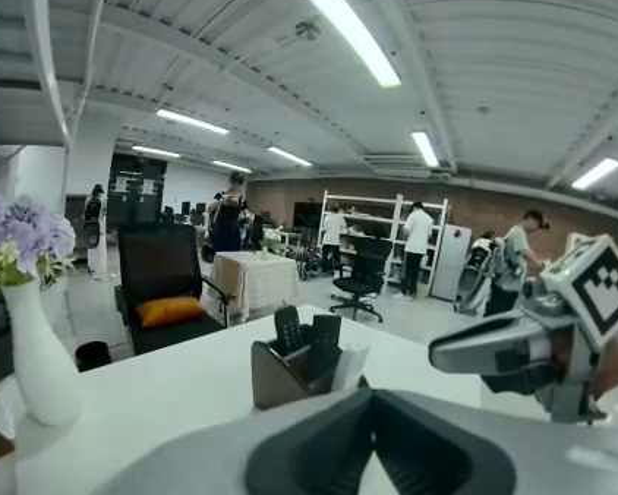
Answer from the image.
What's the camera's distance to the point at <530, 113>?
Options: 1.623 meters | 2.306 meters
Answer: 1.623 meters
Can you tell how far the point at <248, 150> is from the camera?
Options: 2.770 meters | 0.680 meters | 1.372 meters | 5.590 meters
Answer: 5.590 meters
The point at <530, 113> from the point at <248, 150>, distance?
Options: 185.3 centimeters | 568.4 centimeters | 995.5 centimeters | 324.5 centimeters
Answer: 568.4 centimeters
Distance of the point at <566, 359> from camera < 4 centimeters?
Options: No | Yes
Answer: No
